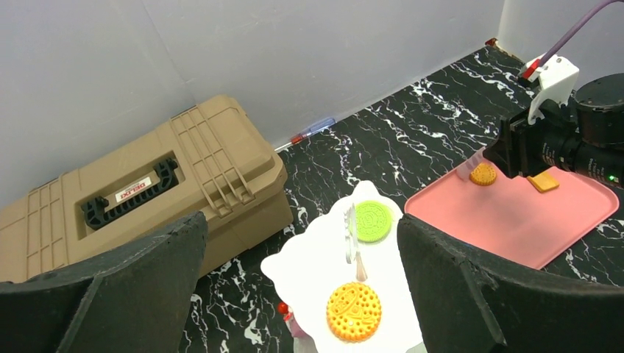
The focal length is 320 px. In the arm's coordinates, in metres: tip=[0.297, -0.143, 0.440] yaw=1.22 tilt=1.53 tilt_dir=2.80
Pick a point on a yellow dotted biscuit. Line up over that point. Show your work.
Yellow dotted biscuit: pixel (354, 307)
Spot straight below the gripper: (335, 311)
Offset right in the image ≈ 0.017 m
Offset up in the image ≈ 0.002 m
Image right, in the arm's axes = (cos(yaw), sin(yaw)) = (cos(1.22), sin(1.22)) = (0.344, 0.939)
Image up, in the arm's axes = (-sin(yaw), cos(yaw)) = (-0.939, 0.344)
Move = offset right × image right + offset up × image up = 0.017 × (0.344, 0.939) + 0.002 × (-0.939, 0.344) = (0.004, 0.017) m
Goal = tip + move = (0.297, -0.143) + (0.004, 0.017) = (0.301, -0.126) m
Distance to move = √(0.004² + 0.017²) = 0.017 m
Already lined up (within 0.02 m)? 0.017 < 0.02, so yes
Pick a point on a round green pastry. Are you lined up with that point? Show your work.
Round green pastry: pixel (373, 215)
Spot straight below the gripper: (335, 311)
Offset right in the image ≈ 0.044 m
Offset up in the image ≈ 0.091 m
Image right, in the arm's axes = (cos(yaw), sin(yaw)) = (cos(1.22), sin(1.22)) = (0.344, 0.939)
Image up, in the arm's axes = (-sin(yaw), cos(yaw)) = (-0.939, 0.344)
Move = offset right × image right + offset up × image up = 0.044 × (0.344, 0.939) + 0.091 × (-0.939, 0.344) = (-0.070, 0.073) m
Goal = tip + move = (0.297, -0.143) + (-0.070, 0.073) = (0.227, -0.070) m
Distance to move = √((-0.070)² + 0.073²) = 0.101 m
Lined up (within 0.02 m)? 0.101 ≥ 0.02, so no
